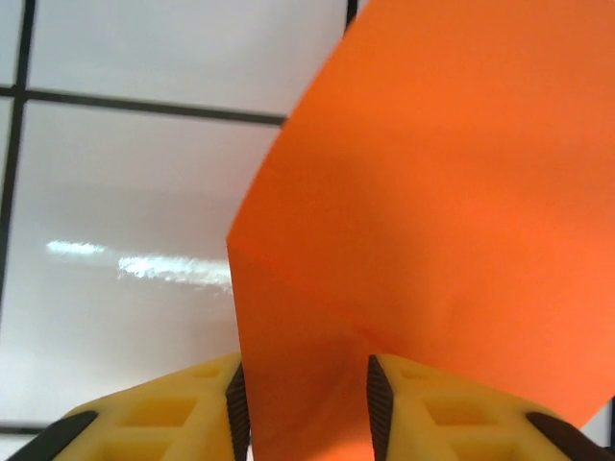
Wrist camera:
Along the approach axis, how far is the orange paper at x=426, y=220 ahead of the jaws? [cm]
Looks like 3.5 centimeters.

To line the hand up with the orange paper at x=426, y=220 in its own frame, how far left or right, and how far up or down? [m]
It's 0.035 meters right and 0.025 meters up in the gripper's frame.

